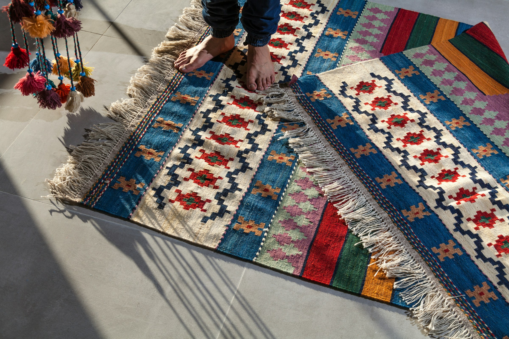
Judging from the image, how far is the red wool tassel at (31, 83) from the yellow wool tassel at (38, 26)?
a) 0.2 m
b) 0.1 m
a) 0.2 m
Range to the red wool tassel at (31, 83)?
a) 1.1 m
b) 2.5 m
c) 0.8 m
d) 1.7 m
d) 1.7 m
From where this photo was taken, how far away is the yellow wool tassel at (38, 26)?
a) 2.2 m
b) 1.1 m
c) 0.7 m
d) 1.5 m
d) 1.5 m
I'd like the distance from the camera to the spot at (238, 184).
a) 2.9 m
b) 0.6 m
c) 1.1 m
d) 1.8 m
d) 1.8 m
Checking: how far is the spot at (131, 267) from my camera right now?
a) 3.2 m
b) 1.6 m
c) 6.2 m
b) 1.6 m
